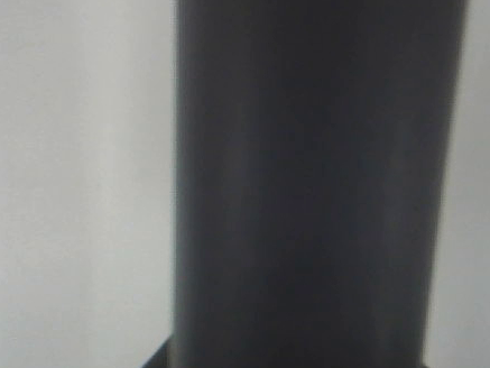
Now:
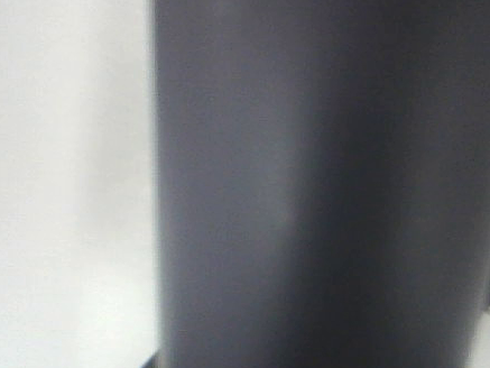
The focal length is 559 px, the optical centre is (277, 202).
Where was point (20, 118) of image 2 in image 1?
out of view
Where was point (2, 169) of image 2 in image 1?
out of view
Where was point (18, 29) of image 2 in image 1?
out of view
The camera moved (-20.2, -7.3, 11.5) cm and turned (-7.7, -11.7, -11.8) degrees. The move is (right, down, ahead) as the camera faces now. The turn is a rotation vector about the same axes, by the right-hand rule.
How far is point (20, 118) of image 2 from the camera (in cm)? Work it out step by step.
Match in image 1: out of view, so can't triangulate
Depth: about 12.9 cm
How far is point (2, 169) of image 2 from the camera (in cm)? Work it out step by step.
Match in image 1: out of view, so can't triangulate
Depth: about 13.6 cm
